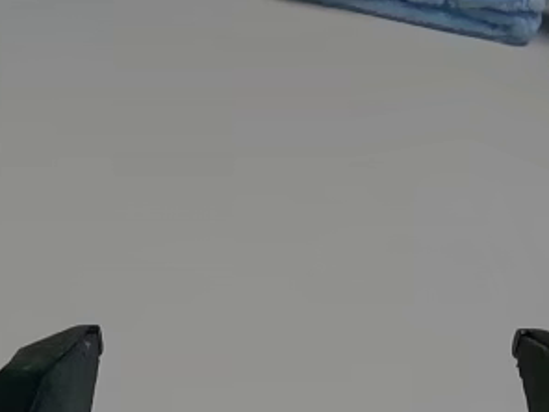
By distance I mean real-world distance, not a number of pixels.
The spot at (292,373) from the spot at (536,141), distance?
Roughly 25.6 centimetres

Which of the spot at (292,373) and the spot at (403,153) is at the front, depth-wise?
The spot at (292,373)

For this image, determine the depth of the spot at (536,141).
Roughly 43.9 centimetres

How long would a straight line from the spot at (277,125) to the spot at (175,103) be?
Roughly 6.1 centimetres

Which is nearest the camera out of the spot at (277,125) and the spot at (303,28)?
The spot at (277,125)

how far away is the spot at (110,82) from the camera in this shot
Roughly 44.4 centimetres

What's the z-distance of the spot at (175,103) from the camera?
Roughly 42.8 centimetres

